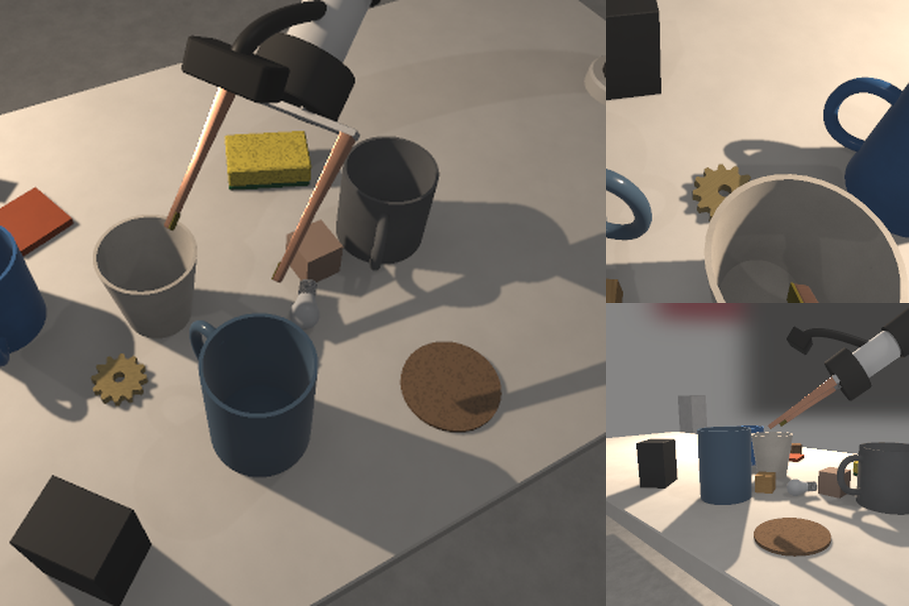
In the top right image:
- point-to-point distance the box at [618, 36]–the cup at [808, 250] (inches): 7.8
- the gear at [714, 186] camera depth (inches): 10.4
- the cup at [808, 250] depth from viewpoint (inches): 8.7
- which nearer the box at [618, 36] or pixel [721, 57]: box at [618, 36]
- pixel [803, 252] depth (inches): 8.9
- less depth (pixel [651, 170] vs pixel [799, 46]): pixel [651, 170]
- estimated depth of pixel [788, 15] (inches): 16.5
